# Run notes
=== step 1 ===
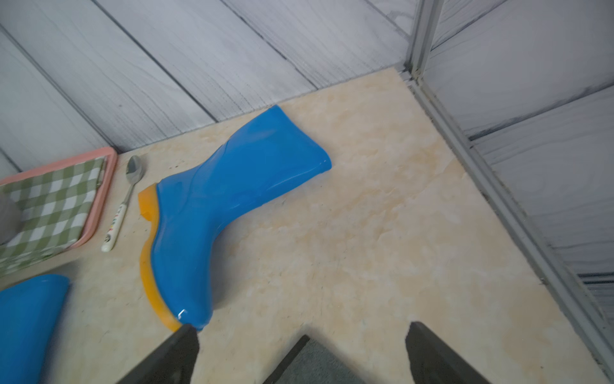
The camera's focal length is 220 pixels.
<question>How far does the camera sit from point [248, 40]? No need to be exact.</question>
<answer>38 cm</answer>
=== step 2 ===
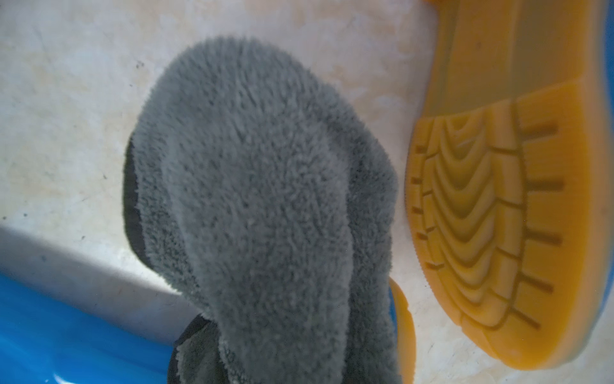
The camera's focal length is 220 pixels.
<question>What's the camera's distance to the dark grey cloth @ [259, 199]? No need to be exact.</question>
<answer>7 cm</answer>
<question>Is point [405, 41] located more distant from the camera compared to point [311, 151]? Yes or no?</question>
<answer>yes</answer>
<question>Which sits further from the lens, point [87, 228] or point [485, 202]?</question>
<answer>point [87, 228]</answer>
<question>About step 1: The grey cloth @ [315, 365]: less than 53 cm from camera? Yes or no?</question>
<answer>yes</answer>
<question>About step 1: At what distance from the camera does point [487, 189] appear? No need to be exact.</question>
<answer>29 cm</answer>
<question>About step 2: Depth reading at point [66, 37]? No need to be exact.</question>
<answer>10 cm</answer>
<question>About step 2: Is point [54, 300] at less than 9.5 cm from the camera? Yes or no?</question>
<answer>no</answer>
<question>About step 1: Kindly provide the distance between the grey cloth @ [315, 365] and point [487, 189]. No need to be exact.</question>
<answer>30 cm</answer>
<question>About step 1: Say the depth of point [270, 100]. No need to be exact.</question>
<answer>45 cm</answer>
